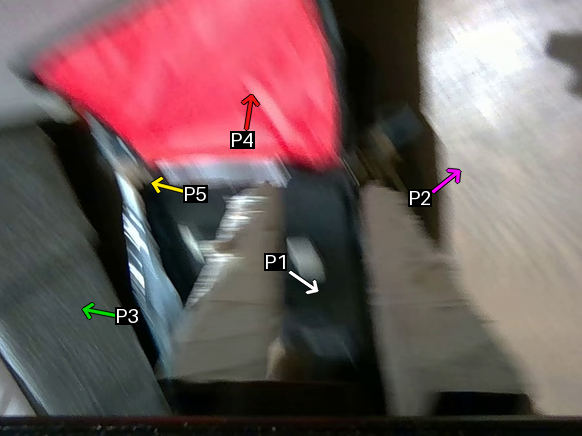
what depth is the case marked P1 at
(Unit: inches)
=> I'd estimate 16.4 inches.
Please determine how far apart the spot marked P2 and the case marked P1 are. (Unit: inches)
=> roughly 8.2 inches
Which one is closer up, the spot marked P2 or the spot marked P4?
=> The spot marked P4 is closest.
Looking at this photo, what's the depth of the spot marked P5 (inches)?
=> About 19.8 inches.
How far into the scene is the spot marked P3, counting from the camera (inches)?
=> Maybe 30.5 inches.
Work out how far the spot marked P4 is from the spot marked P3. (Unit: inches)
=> Around 24.6 inches, point to point.
